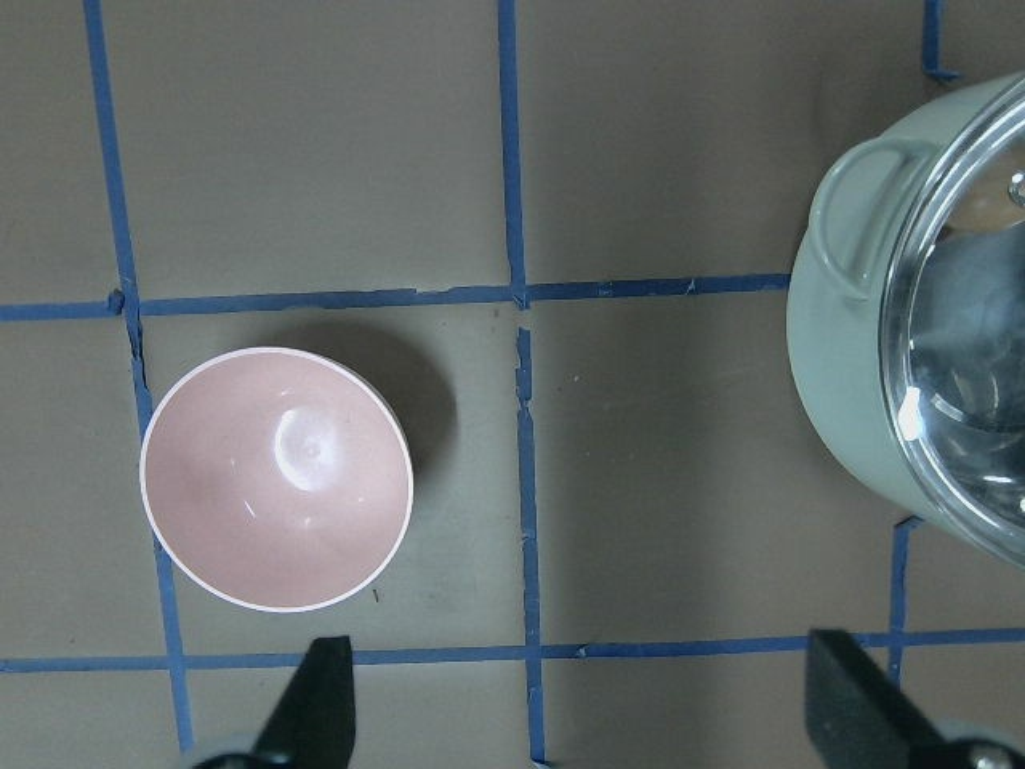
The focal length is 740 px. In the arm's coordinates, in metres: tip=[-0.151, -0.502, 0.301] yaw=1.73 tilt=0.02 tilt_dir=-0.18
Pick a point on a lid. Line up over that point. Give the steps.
Lid: at (952, 321)
Spot straight below the gripper: (542, 416)
Offset right in the picture ≈ 0.225 m
Offset up in the picture ≈ 0.056 m
Picture right, in the arm's axes = (cos(yaw), sin(yaw)) = (cos(1.73), sin(1.73)) = (-0.159, 0.987)
Picture up, in the arm's axes = (-sin(yaw), cos(yaw)) = (-0.987, -0.159)
Move = offset right × picture right + offset up × picture up = 0.225 × (-0.159, 0.987) + 0.056 × (-0.987, -0.159) = (-0.091, 0.213) m
Target = tip + move = (-0.151, -0.502) + (-0.091, 0.213) = (-0.242, -0.289) m
Length of the move = √((-0.091)² + 0.213²) = 0.232 m
Lined up to begin with (within 0.02 m)? 0.232 ≥ 0.02, so no
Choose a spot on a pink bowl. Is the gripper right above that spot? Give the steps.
Pink bowl: at (276, 471)
Spot straight below the gripper: (542, 416)
Offset right in the picture ≈ -0.166 m
Offset up in the picture ≈ -0.029 m
Picture right, in the arm's axes = (cos(yaw), sin(yaw)) = (cos(1.73), sin(1.73)) = (-0.159, 0.987)
Picture up, in the arm's axes = (-sin(yaw), cos(yaw)) = (-0.987, -0.159)
Move = offset right × picture right + offset up × picture up = -0.166 × (-0.159, 0.987) + (-0.029) × (-0.987, -0.159) = (0.055, -0.159) m
Target = tip + move = (-0.151, -0.502) + (0.055, -0.159) = (-0.096, -0.661) m
Length of the move = √(0.055² + (-0.159)²) = 0.168 m
Lined up (within 0.02 m)? 0.168 ≥ 0.02, so no
